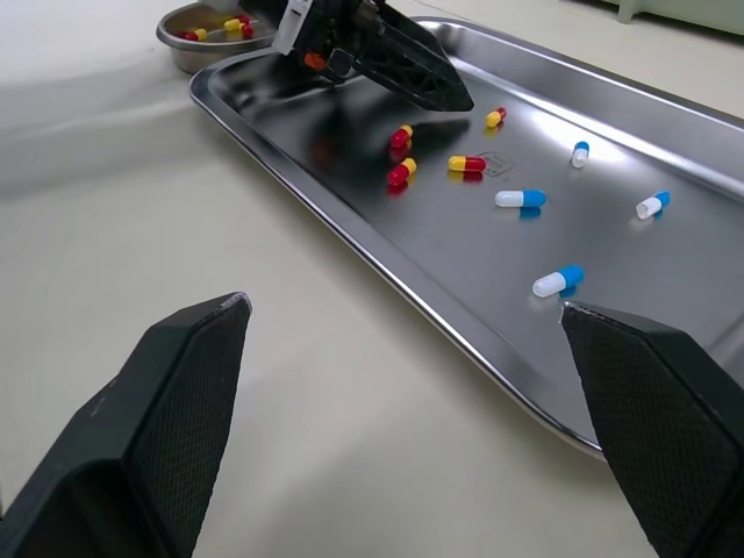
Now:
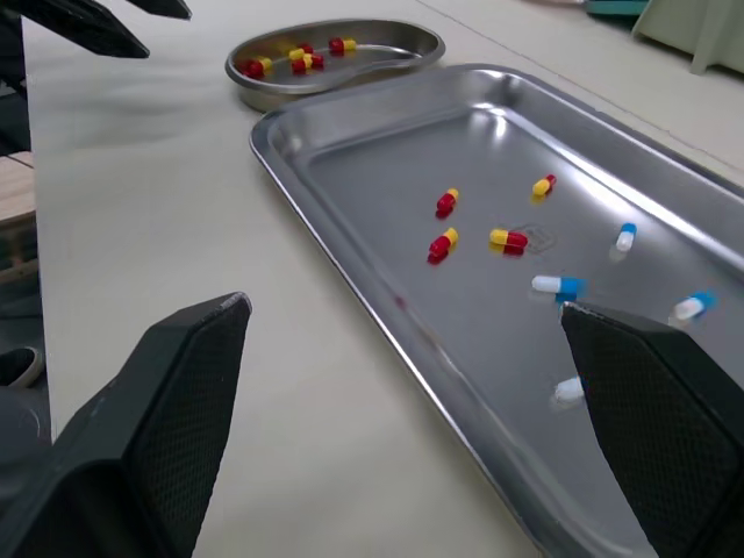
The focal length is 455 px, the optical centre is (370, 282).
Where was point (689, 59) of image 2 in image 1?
[615, 10]
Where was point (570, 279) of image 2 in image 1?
[532, 191]
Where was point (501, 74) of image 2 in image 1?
[438, 24]
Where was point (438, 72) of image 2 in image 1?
hidden
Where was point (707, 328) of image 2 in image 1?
[668, 224]
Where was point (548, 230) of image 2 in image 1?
[504, 155]
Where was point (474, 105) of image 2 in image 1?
hidden
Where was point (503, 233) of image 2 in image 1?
[461, 158]
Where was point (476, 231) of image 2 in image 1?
[433, 162]
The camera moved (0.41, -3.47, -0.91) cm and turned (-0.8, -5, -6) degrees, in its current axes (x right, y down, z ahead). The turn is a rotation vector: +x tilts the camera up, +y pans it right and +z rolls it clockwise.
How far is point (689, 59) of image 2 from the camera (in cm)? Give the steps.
In image 1: (615, 10)
Lens distortion: too large to triangulate
Depth ≈ 42.1 cm
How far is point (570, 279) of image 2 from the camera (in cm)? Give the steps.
In image 1: (532, 191)
Lens distortion: small
With the camera's turn undone = (532, 191) rotated by (0.8, 5, 6) degrees = (588, 201)
Disparity in y = 201 - 279 = -78 px
Pixels from centre = 201 - 282 = -81 px
Depth = (focal length · move down - pixels from centre · move ahead) / disparity = (455 · (-3.47) - (-81) · (-0.91)) / (-78) = (-1578.85 - 73.71) / (-78) = -1652.56 / (-78) = 21.2 cm
